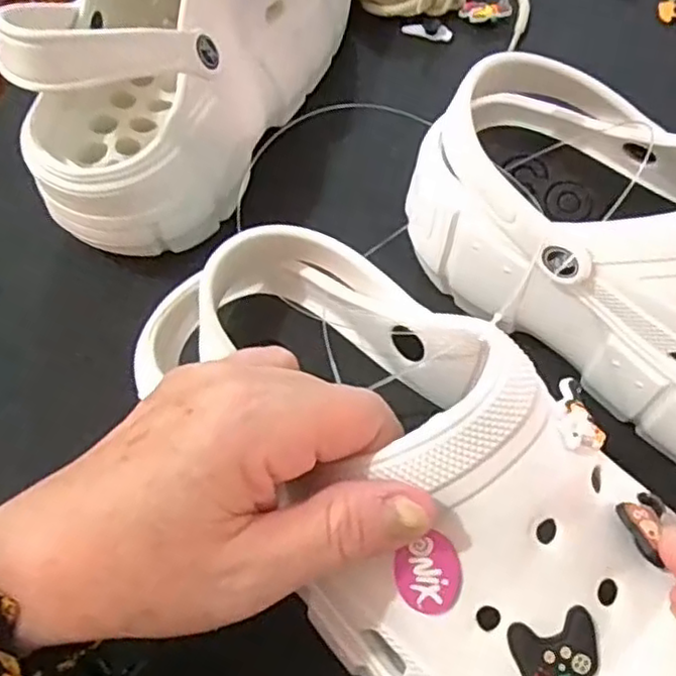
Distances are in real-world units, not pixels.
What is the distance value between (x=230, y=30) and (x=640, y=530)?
29.4 centimetres

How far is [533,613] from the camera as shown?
20.1 centimetres

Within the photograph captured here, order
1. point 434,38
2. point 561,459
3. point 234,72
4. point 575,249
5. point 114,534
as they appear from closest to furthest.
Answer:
point 114,534
point 561,459
point 575,249
point 234,72
point 434,38

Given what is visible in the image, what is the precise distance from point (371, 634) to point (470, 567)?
0.04m

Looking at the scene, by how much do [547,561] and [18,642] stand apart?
146mm

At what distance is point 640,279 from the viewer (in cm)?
25.4

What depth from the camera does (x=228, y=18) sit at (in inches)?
13.46

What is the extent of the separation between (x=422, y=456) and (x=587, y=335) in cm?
12.5

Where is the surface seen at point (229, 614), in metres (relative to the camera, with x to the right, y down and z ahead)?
(-0.028, 0.073, 0.184)

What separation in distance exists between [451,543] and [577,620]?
0.04 m

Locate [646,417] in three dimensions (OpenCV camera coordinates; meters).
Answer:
(0.131, 0.034, 0.287)

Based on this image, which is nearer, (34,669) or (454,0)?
(34,669)

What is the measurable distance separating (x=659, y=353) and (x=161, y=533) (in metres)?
0.20

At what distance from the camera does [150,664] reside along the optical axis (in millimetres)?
239

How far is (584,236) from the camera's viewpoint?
0.26 meters

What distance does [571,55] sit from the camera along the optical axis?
1.424 feet

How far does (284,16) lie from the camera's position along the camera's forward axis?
376mm

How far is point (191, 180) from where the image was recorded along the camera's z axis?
33.6 centimetres

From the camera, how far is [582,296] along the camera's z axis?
10.88 inches

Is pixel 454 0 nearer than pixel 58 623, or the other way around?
pixel 58 623

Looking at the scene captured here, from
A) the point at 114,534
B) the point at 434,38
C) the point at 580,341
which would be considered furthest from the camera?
the point at 434,38

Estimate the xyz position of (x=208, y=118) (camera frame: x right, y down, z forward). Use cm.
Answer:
(-6.3, -10.7, 33.4)

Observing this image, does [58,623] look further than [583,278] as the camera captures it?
No
